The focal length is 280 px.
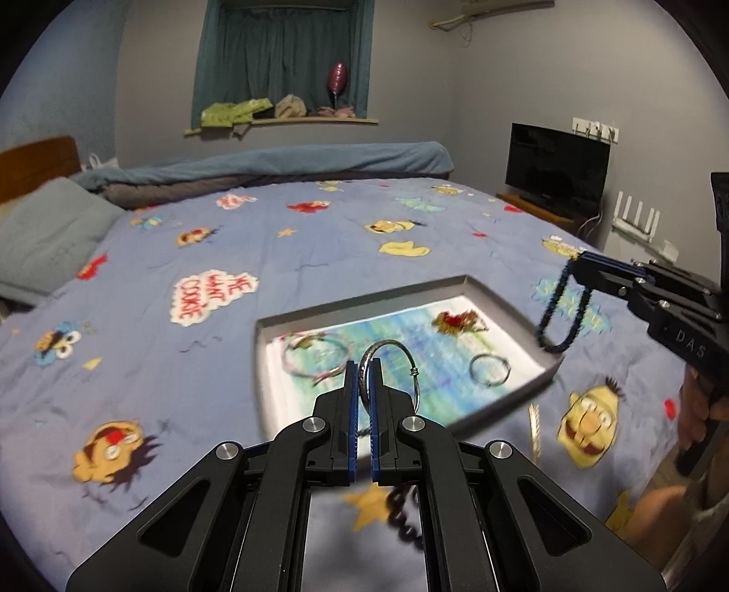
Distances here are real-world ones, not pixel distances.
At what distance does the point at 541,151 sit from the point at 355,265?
1550mm

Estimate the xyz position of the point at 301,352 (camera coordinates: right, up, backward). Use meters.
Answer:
(-0.071, -0.057, -0.307)

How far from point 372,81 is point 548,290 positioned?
93.14 inches

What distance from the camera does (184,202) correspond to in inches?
33.05

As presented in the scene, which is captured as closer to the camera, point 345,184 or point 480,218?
point 480,218

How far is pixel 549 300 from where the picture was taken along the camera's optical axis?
400 mm

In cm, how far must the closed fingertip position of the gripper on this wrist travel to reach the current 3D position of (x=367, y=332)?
20.6

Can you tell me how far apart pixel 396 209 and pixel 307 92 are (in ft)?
7.913

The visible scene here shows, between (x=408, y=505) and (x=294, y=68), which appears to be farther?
(x=294, y=68)

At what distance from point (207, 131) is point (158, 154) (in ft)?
1.465

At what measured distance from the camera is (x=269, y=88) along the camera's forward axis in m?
2.003

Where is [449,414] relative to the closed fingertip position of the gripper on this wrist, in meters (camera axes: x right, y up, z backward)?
(0.078, -0.069, -0.105)

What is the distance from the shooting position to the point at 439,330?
0.336 metres

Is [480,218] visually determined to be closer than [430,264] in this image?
No

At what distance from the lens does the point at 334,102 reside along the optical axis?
2.310 metres

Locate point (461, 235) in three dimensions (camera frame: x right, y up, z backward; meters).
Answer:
(0.226, 0.156, -0.622)

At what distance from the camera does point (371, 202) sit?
0.837 meters

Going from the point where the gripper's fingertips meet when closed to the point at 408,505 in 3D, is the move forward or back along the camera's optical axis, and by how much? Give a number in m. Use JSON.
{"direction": "forward", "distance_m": 0.042}

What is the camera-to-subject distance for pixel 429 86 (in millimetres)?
1997

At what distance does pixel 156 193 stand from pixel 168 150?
125.5cm

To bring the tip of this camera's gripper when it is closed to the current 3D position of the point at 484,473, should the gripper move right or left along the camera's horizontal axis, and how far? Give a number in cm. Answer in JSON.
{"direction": "right", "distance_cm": 3.2}

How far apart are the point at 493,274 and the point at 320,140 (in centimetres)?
212.5

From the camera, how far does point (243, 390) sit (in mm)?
256

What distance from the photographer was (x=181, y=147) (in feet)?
5.275

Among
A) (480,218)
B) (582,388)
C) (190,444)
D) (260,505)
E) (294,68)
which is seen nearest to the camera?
(260,505)

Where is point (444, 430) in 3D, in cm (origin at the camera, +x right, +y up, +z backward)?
(2.3, -3.7, -7.3)

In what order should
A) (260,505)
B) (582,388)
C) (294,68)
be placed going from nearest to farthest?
(260,505)
(582,388)
(294,68)
